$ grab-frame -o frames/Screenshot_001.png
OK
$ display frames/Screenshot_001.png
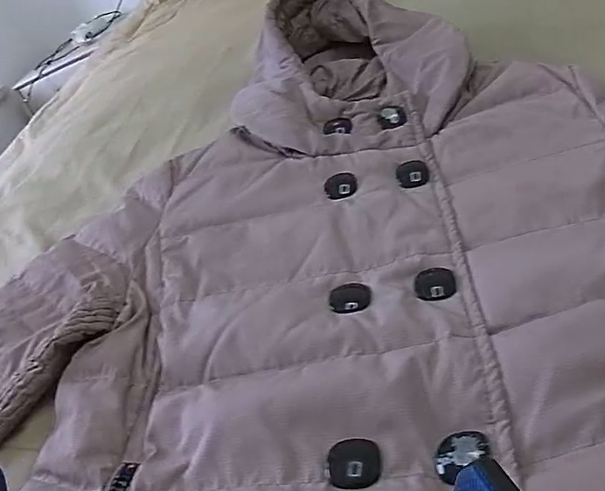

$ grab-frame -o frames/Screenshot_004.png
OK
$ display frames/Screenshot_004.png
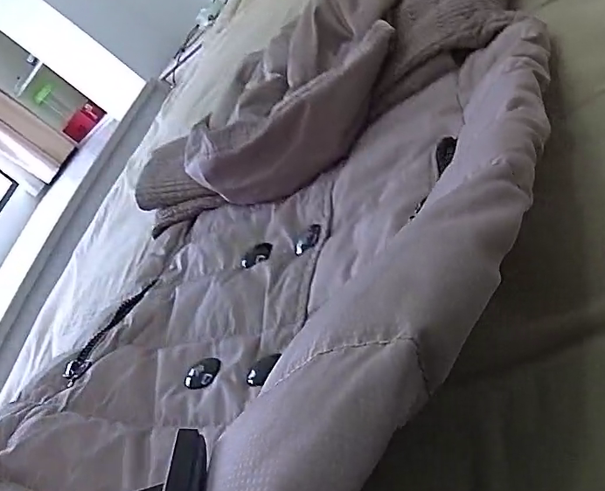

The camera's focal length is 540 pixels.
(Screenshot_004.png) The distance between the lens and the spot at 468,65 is 39.0 cm.
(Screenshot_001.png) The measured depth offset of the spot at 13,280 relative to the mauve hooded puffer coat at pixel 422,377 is 17.8 cm.
